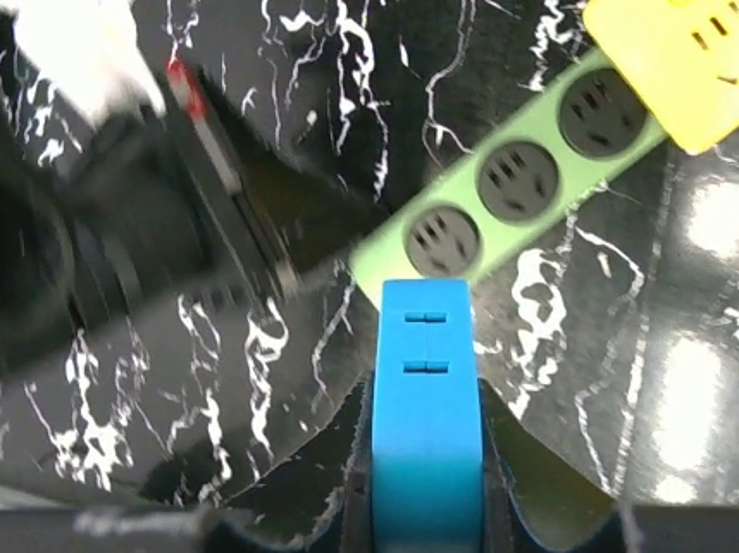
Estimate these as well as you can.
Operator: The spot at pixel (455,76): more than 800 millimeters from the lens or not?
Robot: No.
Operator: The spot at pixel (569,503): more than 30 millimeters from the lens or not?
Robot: Yes.
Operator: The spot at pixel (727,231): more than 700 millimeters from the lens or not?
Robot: No.
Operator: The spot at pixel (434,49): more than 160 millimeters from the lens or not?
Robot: Yes.
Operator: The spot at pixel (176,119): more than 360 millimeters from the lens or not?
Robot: No.
